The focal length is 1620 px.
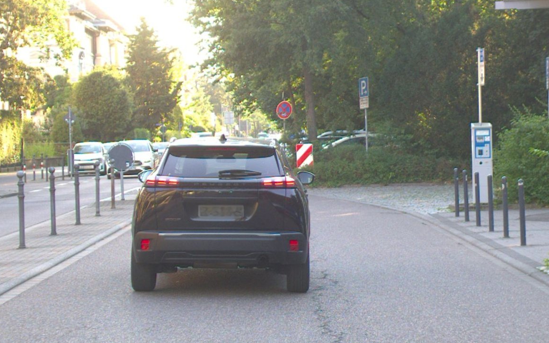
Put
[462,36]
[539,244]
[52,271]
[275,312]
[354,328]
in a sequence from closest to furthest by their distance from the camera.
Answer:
[354,328]
[275,312]
[52,271]
[539,244]
[462,36]

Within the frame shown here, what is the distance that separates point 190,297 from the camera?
15502 millimetres

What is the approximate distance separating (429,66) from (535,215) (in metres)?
20.1

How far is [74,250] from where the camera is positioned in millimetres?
21186

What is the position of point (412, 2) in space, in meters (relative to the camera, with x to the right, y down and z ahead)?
(4.67, -5.70, 54.74)

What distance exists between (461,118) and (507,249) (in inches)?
1094

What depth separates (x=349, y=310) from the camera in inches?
575

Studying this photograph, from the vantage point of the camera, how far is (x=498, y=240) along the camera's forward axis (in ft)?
78.4

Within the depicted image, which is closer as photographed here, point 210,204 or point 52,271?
point 210,204

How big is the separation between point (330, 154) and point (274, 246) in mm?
35084

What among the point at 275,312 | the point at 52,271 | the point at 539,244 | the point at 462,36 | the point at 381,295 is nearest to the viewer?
the point at 275,312

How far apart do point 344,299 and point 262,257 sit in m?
1.09

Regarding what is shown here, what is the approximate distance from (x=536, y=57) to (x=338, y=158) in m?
6.83

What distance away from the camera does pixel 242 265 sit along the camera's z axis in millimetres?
15087

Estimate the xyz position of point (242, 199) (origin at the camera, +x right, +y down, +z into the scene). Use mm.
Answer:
(-294, 256, 15010)

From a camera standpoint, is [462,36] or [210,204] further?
[462,36]

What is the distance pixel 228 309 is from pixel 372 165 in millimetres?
35255

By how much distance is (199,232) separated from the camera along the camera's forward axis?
15118 mm

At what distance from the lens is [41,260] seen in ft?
64.4

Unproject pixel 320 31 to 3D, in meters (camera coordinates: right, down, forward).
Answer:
(1.36, -4.11, 47.85)

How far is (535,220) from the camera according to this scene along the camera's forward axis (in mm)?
28630

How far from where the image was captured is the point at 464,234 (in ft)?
85.8

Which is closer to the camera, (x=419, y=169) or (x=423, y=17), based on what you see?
(x=419, y=169)
